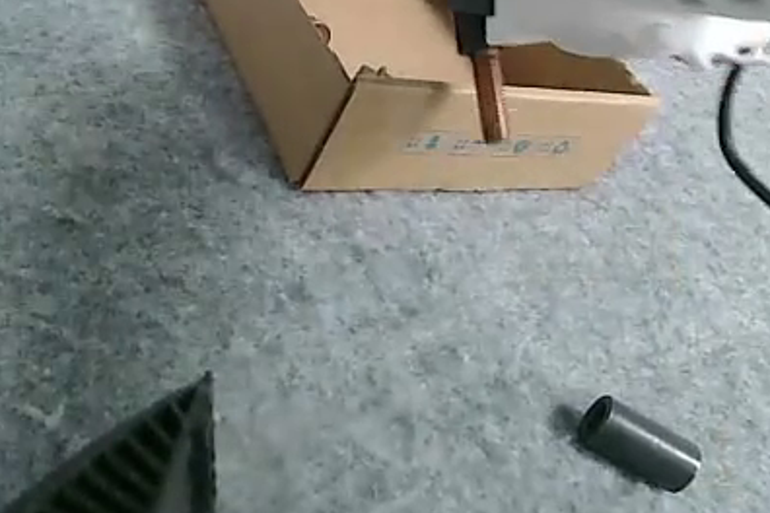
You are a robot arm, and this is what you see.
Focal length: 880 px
How wide is the loose sleeve at (638, 445) from the gripper's point of view?
Approx. 0.019 meters.

If you measured straight from the loose sleeve at (638, 445) to the box at (269, 14) with a ruler, what would you get?
Approx. 0.198 meters.

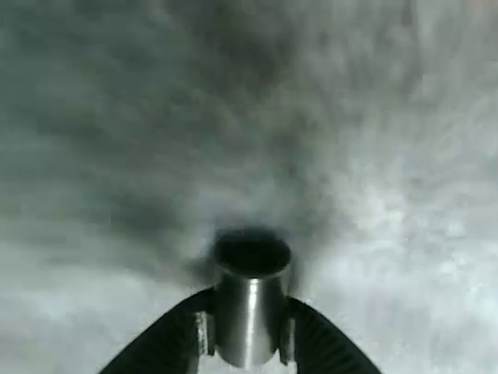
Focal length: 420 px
How wide is the metal sleeve at (251, 289) from the gripper's point of view?
Approx. 0.020 meters.

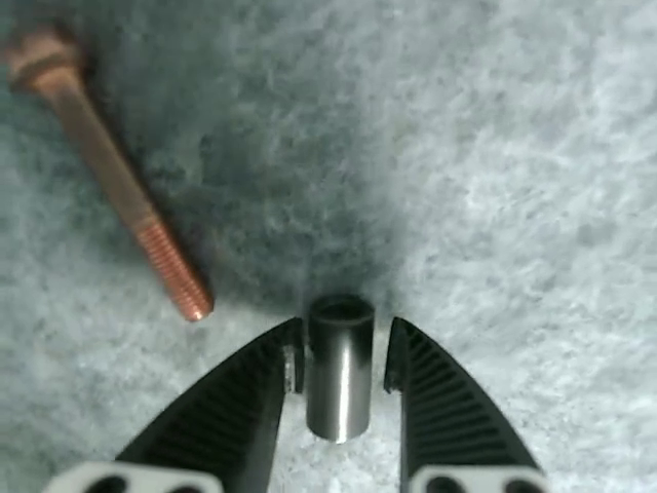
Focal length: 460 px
How wide is the dark sleeve at (341, 379) from the gripper's point of view?
Approx. 0.016 meters.

